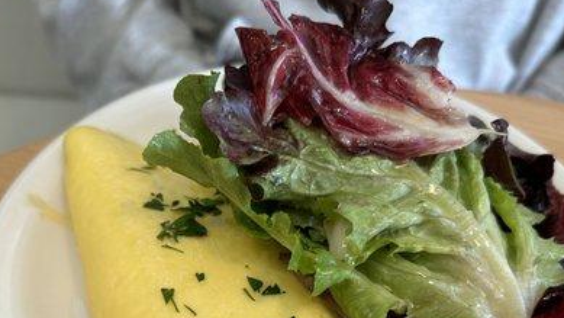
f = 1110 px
Query: What distance separates the green lettuce leaf seen at 383,230 from the camera? Report lengths in cm. Just the number.
Result: 39.9
